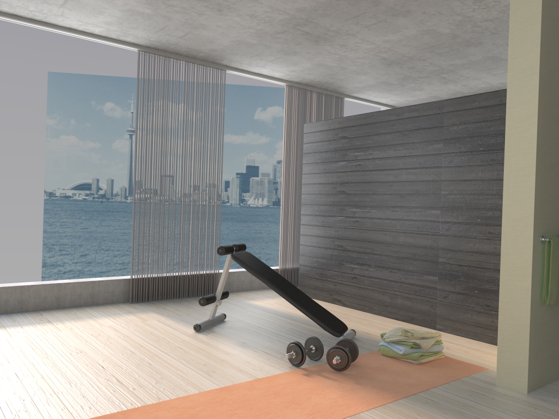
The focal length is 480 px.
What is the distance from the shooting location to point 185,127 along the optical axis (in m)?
5.55

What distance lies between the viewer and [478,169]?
4201 mm

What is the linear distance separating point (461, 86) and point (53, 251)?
1287 inches

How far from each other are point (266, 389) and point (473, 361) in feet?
5.47

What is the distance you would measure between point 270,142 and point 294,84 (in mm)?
29064

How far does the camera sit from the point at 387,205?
4980mm

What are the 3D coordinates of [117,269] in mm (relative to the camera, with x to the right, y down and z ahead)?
(-11357, 4194, 33969)

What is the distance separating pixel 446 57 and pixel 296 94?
2.08 meters

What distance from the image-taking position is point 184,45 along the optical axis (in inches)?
201

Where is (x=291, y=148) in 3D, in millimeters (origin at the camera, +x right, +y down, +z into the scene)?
(158, -819, 6517)

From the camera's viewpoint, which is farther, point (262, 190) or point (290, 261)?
point (262, 190)

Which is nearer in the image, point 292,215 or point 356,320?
point 356,320

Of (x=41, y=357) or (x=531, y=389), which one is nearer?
(x=531, y=389)

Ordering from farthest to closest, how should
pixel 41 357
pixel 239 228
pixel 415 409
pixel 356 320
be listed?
1. pixel 239 228
2. pixel 356 320
3. pixel 41 357
4. pixel 415 409

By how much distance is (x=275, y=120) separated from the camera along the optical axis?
35402 mm

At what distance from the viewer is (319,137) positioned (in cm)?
581

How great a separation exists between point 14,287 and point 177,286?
169 cm

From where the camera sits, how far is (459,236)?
14.2ft

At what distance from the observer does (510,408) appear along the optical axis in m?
2.74

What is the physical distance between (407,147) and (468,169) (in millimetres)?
712

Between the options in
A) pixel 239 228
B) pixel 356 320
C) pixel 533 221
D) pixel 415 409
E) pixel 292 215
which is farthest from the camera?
pixel 239 228

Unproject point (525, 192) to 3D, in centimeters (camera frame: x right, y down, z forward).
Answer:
(153, -10, 301)

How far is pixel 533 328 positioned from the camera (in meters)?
3.00
